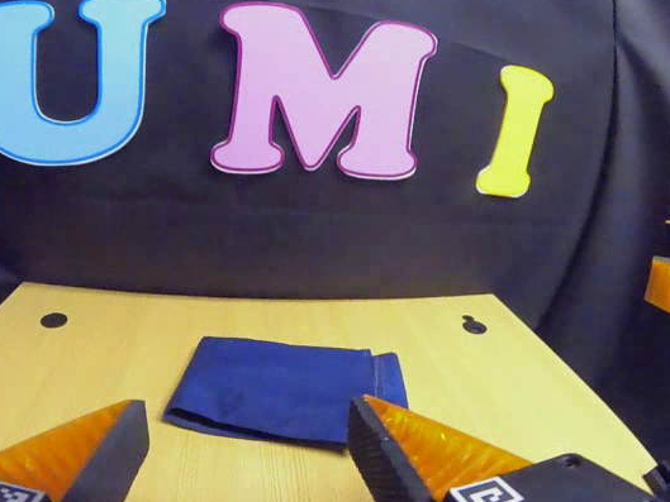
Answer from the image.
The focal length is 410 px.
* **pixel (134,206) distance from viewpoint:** 658 mm
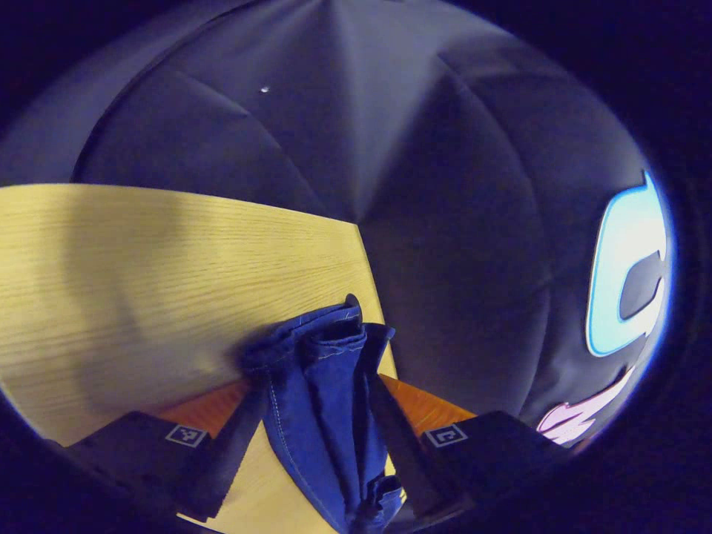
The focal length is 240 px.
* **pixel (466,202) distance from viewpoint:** 302 mm
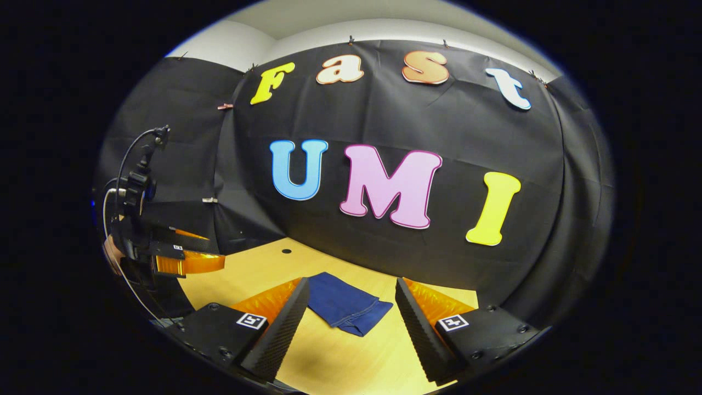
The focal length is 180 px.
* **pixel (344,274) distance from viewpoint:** 771 mm
